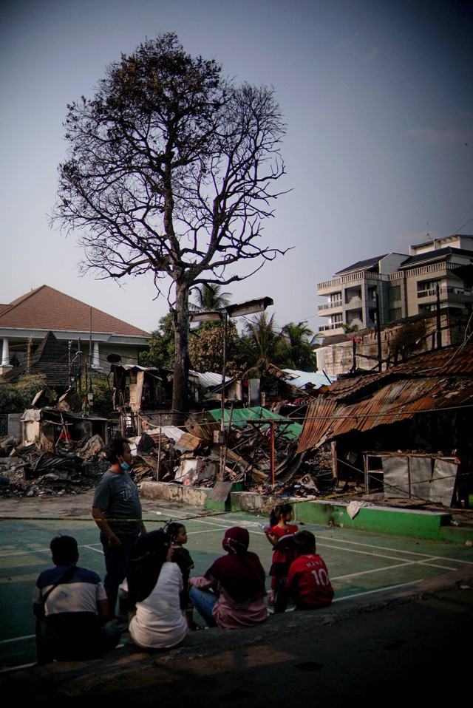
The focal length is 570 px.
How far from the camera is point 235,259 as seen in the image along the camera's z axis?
91.7ft

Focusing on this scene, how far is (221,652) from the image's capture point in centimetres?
465

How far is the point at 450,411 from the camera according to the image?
13.6m

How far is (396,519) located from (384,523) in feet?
1.11

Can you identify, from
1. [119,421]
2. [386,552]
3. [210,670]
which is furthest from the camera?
[119,421]

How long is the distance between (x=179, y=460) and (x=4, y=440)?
1364cm

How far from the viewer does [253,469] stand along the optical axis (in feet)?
59.0

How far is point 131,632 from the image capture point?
462 centimetres

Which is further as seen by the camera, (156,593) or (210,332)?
(210,332)

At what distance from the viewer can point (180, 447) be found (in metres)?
21.9

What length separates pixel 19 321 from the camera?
1699 inches

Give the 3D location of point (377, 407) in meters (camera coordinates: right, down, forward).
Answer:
(3.47, 1.32, 14.09)

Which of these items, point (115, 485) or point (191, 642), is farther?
point (115, 485)

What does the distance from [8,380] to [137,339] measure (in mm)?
12074

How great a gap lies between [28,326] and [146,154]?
21018mm

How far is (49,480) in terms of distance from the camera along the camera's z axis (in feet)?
73.2

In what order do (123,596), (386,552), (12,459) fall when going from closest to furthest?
(123,596) → (386,552) → (12,459)

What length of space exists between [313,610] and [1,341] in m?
41.1

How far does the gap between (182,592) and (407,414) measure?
8417mm

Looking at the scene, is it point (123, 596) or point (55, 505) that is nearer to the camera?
point (123, 596)

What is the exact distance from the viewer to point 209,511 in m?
16.4

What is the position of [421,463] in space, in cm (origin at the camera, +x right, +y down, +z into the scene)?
(408, 241, 1261)

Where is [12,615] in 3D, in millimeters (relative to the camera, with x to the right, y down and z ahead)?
(-2582, 3018, 6602)
